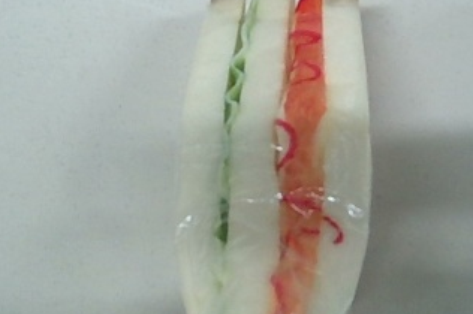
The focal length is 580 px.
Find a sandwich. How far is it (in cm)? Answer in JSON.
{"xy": [277, 219], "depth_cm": 13.0}
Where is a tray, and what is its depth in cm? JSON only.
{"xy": [8, 82], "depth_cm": 21.8}
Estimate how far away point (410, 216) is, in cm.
23.0
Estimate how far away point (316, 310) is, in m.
0.125
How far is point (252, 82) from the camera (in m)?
0.149
